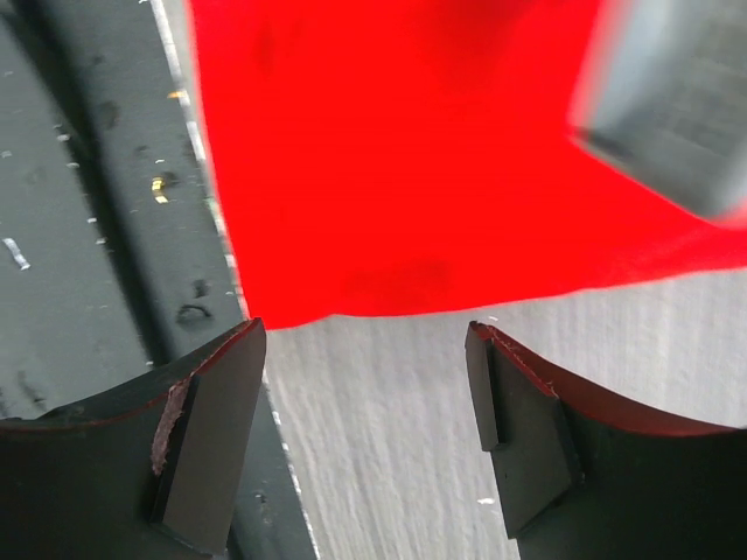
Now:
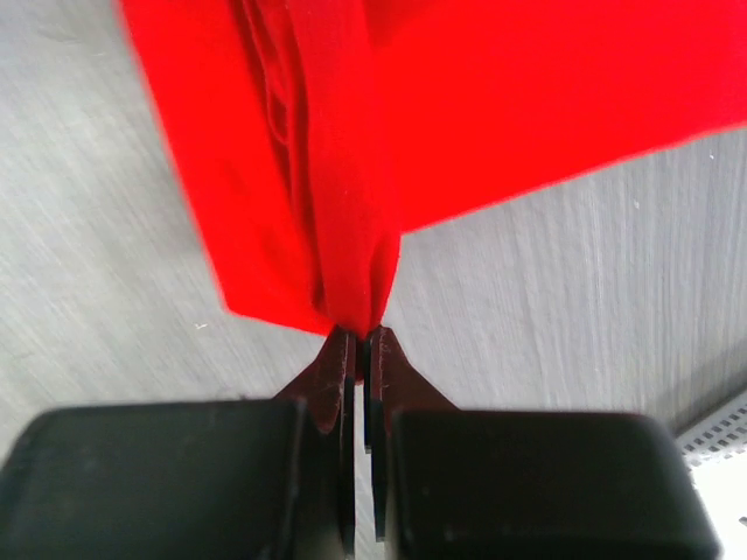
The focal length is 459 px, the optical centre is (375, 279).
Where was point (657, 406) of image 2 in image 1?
out of view
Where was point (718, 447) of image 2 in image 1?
out of view
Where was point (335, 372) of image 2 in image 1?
on the gripper
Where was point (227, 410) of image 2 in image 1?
on the gripper
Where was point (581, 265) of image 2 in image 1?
out of view
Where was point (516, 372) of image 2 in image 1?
out of view
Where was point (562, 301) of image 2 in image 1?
out of view
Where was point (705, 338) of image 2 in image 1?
out of view
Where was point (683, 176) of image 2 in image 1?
out of view
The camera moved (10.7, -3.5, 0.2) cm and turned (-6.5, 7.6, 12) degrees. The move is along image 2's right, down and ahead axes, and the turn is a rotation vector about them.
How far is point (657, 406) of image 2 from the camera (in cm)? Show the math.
Same point in image 1: out of view, so can't triangulate
Depth by eye ≈ 38.9 cm
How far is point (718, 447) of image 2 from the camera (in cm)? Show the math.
Same point in image 1: out of view, so can't triangulate
Depth by eye ≈ 37.7 cm
